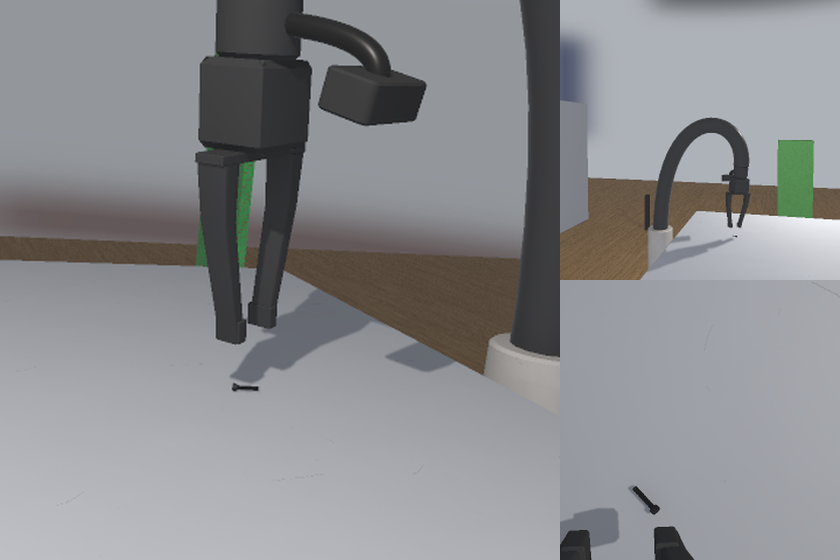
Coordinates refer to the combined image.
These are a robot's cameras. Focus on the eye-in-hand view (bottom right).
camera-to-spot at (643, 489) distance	19.1 cm
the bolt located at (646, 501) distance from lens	18.8 cm
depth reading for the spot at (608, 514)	19.2 cm
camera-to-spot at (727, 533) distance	19.7 cm
